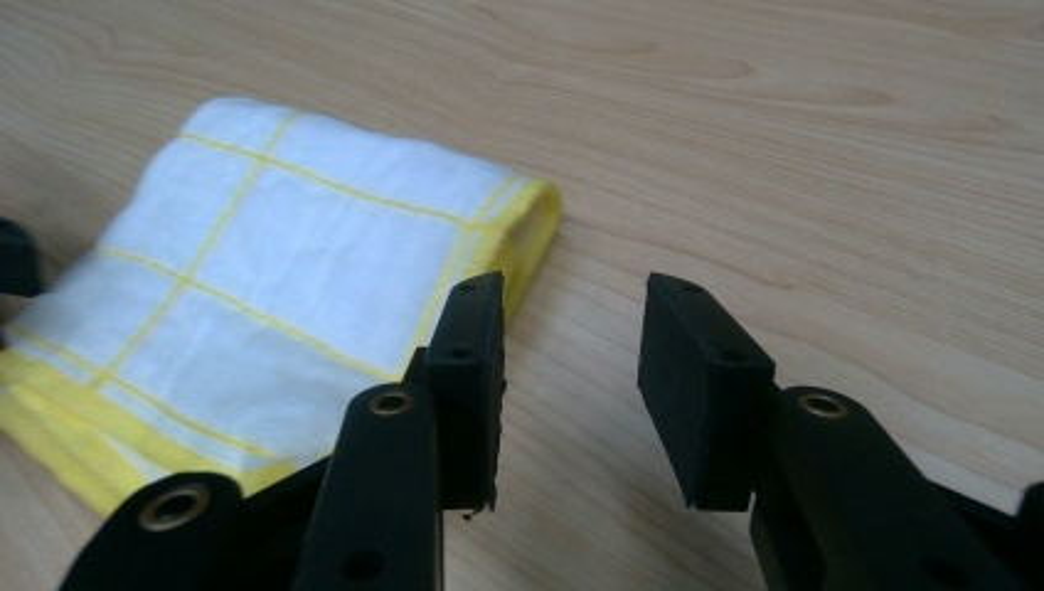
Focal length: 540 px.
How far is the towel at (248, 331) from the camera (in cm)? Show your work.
True size ≈ 13.2 cm
Endpoints: (93, 509), (416, 140)
Apparent size = √((416 - 93)² + (509 - 140)²) = 490 px
Depth = focal length × true size / apparent size = 540 × 13.2 / 490 = 14.5 cm
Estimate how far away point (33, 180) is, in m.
0.245
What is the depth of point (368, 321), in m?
0.143
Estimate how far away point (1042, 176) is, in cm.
16.3
